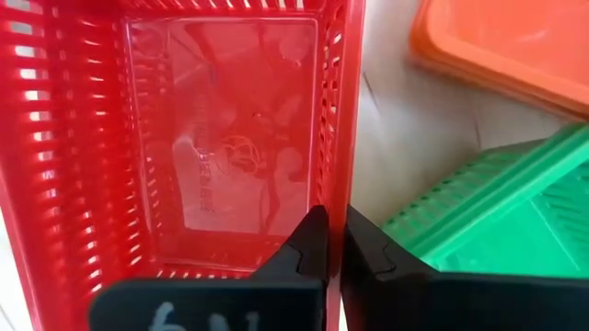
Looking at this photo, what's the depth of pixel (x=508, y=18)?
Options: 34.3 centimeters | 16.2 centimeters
16.2 centimeters
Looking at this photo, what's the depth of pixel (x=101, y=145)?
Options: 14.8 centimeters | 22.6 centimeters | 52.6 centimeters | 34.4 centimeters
14.8 centimeters
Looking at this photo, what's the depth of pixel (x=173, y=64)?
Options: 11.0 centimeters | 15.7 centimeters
15.7 centimeters
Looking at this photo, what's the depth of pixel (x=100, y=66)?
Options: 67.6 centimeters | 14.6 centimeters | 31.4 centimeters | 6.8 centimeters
14.6 centimeters
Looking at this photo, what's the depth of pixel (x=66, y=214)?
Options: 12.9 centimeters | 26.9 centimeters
12.9 centimeters
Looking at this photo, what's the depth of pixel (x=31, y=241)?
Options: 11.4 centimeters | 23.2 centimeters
11.4 centimeters
